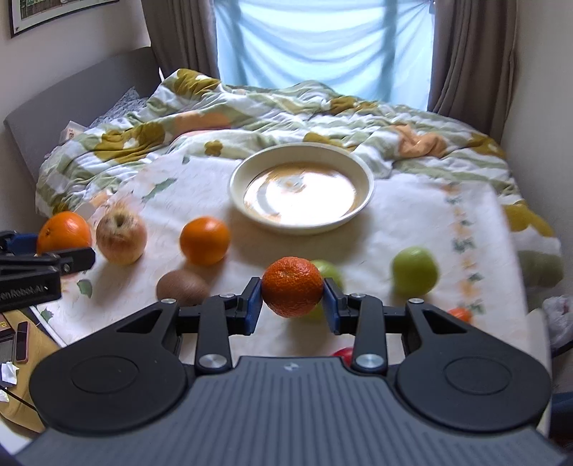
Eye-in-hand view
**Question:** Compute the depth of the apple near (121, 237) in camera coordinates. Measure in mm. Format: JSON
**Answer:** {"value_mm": 263}

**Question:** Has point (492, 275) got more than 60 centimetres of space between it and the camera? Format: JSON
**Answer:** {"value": false}

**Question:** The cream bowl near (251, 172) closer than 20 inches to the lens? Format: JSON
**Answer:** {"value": true}

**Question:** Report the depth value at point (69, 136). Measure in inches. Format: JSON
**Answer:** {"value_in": 32.6}

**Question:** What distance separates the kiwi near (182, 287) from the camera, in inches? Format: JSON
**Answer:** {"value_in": 9.0}

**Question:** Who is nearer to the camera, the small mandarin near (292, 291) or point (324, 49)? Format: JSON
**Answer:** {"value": "small mandarin near (292, 291)"}

